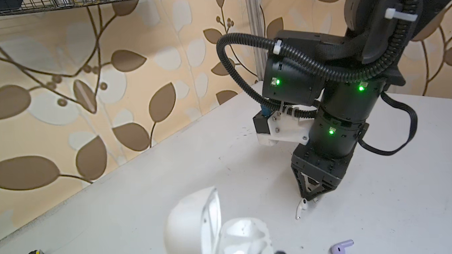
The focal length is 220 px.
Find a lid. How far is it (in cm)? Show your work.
Position in the image: (193, 223)
Opposite edges: (165, 225), (219, 235)
Apparent size = √((219 − 165)² + (235 − 225)²) = 55 px
Real size ≈ 1.9 cm
Distance = focal length × real size ÷ apparent size = 220 × 1.9 ÷ 55 = 7.6 cm
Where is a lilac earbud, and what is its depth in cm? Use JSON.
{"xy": [337, 249], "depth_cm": 27.8}
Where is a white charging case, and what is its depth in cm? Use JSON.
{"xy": [228, 252], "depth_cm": 7.3}
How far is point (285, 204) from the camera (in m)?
0.36
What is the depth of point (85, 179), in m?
0.54
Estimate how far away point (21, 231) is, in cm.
44.0
